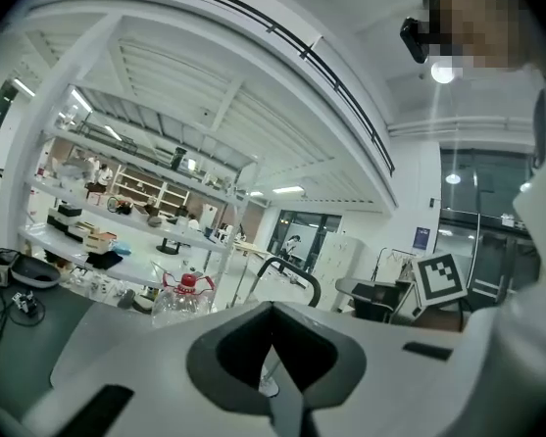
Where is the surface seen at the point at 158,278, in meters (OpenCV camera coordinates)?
(-0.936, 0.481, 0.963)

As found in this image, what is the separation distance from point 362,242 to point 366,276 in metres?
0.807

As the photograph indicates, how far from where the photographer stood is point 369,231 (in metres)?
3.306

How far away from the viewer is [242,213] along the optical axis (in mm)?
1243

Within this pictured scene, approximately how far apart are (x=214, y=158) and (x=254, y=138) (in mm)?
1425

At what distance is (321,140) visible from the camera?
2.155m

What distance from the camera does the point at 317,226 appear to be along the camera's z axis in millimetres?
4872

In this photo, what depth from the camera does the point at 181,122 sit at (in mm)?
923

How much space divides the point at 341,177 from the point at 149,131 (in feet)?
10.686

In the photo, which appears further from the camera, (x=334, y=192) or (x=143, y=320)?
(x=334, y=192)

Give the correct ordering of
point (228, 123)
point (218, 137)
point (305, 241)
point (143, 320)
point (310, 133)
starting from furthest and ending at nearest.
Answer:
1. point (305, 241)
2. point (228, 123)
3. point (310, 133)
4. point (218, 137)
5. point (143, 320)

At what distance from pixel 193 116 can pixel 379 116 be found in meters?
4.269

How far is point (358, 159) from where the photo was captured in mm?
1897

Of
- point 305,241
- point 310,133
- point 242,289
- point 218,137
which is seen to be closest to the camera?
point 218,137

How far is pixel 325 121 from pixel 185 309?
203.1cm

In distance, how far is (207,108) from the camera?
2.077 meters

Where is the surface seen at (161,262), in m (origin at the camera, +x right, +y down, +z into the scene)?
(-1.141, 0.433, 1.251)

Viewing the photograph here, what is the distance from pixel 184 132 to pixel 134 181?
16.516 feet

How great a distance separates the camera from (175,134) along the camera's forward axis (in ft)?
4.004

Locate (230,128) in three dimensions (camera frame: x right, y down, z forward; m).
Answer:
(-0.786, -1.715, 2.539)

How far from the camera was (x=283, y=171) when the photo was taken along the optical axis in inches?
143.89

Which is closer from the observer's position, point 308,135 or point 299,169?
point 308,135

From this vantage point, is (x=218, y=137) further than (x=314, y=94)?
No
